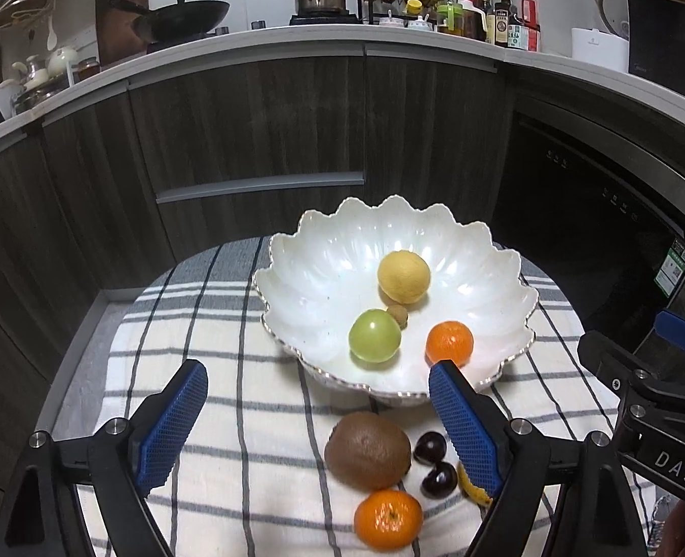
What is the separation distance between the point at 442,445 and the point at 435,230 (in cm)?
27.0

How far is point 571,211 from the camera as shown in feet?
1.73

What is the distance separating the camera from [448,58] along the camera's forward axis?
59.5 centimetres

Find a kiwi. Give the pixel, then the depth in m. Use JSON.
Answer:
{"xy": [367, 449], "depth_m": 0.187}

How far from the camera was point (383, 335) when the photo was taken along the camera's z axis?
0.26m

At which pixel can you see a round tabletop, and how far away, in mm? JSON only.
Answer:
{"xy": [231, 516], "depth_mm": 175}

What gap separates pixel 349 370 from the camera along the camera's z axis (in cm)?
27.7

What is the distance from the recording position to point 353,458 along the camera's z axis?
0.18m

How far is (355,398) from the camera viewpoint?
26.7 cm

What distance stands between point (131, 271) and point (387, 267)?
96.9 centimetres

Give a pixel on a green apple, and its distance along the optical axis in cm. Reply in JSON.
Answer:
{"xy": [373, 335], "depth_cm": 26.0}

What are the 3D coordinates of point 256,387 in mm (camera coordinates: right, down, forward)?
(-80, 103, 271)

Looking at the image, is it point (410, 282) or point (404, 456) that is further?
point (410, 282)

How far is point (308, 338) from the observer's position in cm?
30.1

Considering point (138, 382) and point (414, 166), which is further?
point (414, 166)

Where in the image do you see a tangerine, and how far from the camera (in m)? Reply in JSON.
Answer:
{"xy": [449, 341], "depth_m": 0.264}

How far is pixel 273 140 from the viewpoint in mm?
709

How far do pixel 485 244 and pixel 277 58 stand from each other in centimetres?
60.0

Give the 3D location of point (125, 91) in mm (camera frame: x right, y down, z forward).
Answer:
(-534, -477, 534)

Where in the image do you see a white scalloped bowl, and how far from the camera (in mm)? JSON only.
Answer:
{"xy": [321, 258], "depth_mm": 376}

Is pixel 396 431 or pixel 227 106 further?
pixel 227 106

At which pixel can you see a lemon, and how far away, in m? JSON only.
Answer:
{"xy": [404, 276], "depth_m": 0.313}

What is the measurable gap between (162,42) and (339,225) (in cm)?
89.2
